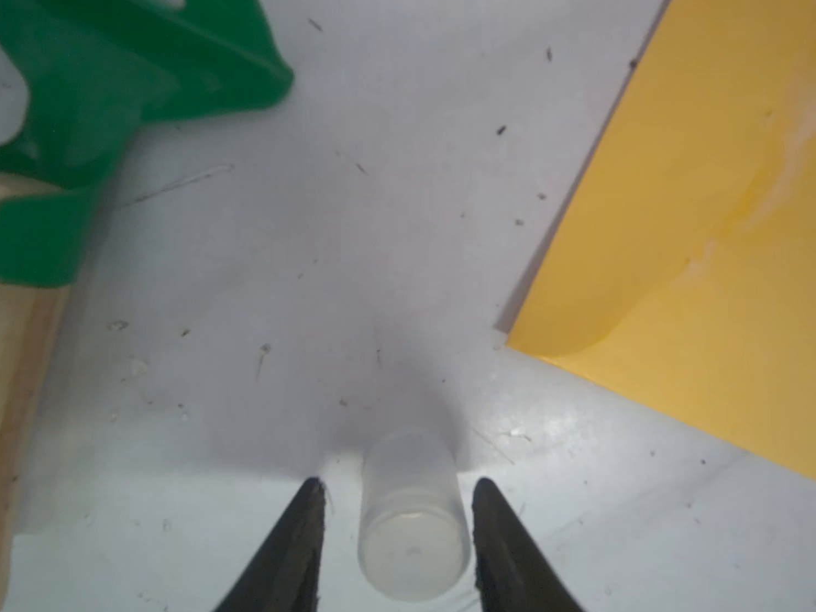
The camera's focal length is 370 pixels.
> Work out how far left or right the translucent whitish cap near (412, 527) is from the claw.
0.2 centimetres right
